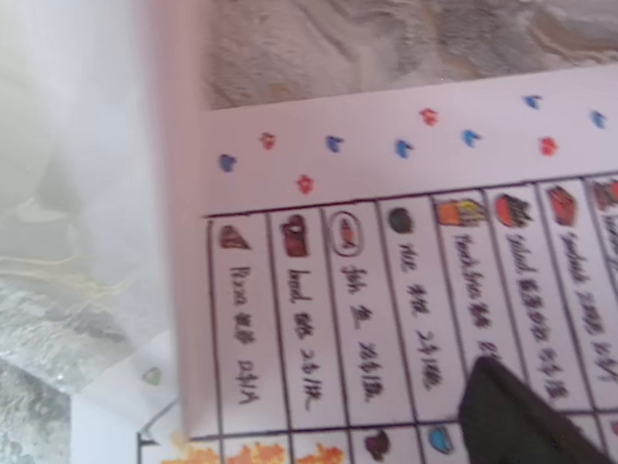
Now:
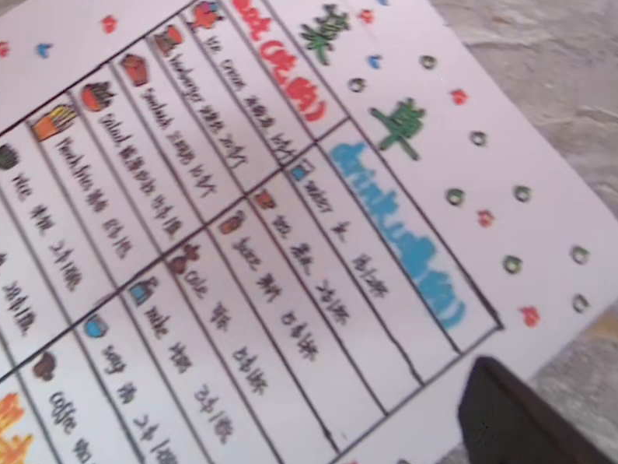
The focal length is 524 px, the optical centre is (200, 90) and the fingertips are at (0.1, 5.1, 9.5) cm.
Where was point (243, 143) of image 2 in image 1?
out of view
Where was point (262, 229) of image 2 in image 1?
out of view
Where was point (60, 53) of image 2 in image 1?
[486, 149]
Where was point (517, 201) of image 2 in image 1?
out of view
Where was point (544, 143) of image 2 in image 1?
out of view
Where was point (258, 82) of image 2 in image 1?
out of view
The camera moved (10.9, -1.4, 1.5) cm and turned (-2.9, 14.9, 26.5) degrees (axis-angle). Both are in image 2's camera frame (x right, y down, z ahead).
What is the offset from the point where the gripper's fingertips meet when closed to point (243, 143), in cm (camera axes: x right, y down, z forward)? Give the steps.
In image 1: out of view, so can't triangulate
Depth ~ 20.0 cm
Right of the camera = (x - centre x) * depth / focal length = (243 - 200) * 20.0 / 524 = 1.6 cm
Down from the camera = (y - centre y) * depth / focal length = (143 - 90) * 20.0 / 524 = 2.0 cm
From the fingertips = (right, down, depth) - fingertips = (1.6, 2.0, 20.0) - (0.1, 5.1, 9.5) = (1.5, -3.1, 10.5) cm
Between the fingers? no
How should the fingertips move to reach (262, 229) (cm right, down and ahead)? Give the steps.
In image 1: out of view, so can't triangulate
Depth ~ 19.2 cm
Right of the camera ~ 2.3 cm
Down from the camera ~ 4.7 cm
From the fingertips = (right, down, depth) - fingertips = (2.3, 4.7, 19.2) - (0.1, 5.1, 9.5) = (2.2, -0.4, 9.7) cm
Between the fingers? no
